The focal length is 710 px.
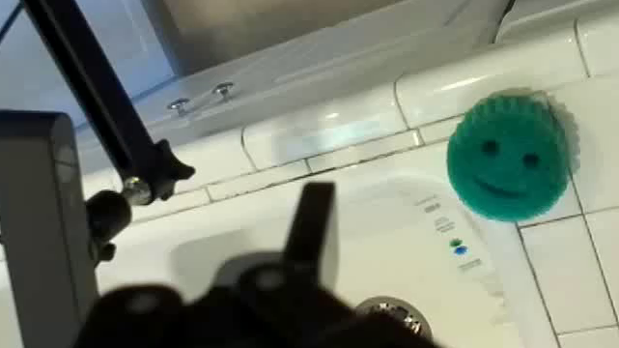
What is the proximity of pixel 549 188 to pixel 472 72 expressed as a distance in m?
0.113

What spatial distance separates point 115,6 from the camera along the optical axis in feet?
5.005

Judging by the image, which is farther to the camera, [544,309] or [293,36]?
[293,36]

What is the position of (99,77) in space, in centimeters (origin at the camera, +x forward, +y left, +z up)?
(47.6, 13.4, 6.3)

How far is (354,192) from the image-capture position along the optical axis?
25.60 inches

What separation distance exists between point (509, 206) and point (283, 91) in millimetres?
344

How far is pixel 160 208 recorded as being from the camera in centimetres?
73.6

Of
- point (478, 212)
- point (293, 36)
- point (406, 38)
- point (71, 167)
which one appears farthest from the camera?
point (293, 36)

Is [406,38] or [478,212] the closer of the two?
[478,212]

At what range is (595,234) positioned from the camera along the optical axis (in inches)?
22.91

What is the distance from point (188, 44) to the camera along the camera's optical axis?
171.5 cm

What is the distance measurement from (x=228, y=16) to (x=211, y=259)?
3.030ft

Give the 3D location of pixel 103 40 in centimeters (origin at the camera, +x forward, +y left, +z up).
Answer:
(147.0, 40.8, 27.1)

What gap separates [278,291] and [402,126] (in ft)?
1.641

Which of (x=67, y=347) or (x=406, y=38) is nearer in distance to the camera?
(x=67, y=347)

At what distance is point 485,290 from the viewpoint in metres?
0.846

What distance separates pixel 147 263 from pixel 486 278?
386 mm

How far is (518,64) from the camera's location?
0.546m

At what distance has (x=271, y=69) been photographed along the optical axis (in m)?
1.090

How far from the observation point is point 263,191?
686 millimetres

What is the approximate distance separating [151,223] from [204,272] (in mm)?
121

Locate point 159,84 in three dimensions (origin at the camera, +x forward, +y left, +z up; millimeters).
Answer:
(1616, 328, 201)

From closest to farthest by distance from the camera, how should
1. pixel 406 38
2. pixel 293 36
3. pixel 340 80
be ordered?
1. pixel 340 80
2. pixel 406 38
3. pixel 293 36
